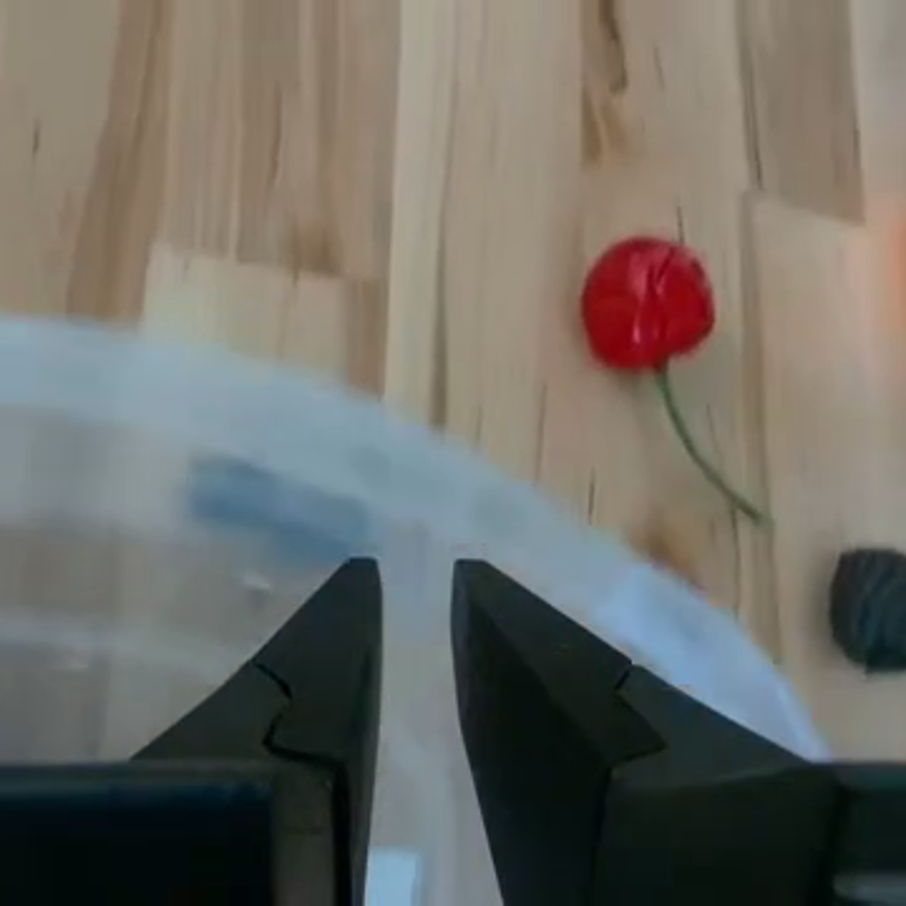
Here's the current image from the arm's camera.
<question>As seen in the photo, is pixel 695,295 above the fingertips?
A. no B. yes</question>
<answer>B</answer>
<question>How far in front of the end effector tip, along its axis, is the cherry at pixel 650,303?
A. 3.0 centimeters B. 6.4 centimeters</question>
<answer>B</answer>
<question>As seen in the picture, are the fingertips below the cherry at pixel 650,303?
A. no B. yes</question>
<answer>B</answer>
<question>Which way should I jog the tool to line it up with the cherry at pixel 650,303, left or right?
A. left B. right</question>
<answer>B</answer>
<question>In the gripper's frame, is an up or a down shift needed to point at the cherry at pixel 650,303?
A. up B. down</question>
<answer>A</answer>
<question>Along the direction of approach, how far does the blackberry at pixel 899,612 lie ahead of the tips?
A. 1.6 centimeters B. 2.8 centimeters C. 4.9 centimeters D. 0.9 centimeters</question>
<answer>C</answer>
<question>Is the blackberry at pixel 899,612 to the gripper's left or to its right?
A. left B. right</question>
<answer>B</answer>
